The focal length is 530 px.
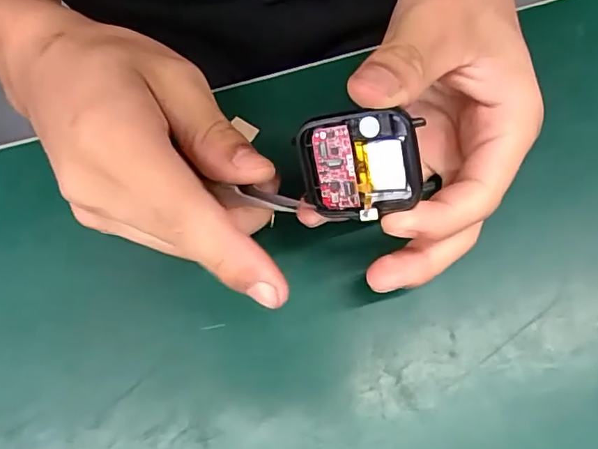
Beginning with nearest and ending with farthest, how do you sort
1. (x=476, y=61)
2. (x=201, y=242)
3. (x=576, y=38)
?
(x=201, y=242)
(x=476, y=61)
(x=576, y=38)

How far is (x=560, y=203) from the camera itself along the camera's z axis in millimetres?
257

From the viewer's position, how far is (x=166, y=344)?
0.240 m

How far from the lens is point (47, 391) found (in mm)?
236

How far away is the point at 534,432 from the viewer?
8.72 inches

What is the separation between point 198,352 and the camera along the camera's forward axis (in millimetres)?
239

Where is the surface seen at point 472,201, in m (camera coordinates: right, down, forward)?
(0.065, -0.009, 0.194)

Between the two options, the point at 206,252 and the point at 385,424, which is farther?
the point at 385,424

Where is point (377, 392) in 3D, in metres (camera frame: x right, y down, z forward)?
(0.034, 0.073, 0.229)

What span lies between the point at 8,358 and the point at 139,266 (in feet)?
0.230

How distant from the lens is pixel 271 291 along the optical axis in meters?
0.172

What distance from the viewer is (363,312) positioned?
0.241 m

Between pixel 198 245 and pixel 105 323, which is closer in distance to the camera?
pixel 198 245

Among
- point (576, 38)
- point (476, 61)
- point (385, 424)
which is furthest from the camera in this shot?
point (576, 38)

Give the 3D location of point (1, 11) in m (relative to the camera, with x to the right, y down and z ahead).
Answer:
(-0.139, -0.099, 0.249)

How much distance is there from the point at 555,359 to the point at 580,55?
16.5 centimetres

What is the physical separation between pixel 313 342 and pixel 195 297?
0.058 metres

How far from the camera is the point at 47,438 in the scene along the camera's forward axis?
230mm

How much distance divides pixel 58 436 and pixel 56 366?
2.9 centimetres

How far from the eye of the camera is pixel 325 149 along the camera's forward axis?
0.193 metres

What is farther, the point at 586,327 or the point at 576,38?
the point at 576,38

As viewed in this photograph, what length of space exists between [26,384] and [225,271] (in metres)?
0.129

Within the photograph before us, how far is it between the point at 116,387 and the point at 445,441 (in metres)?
0.143
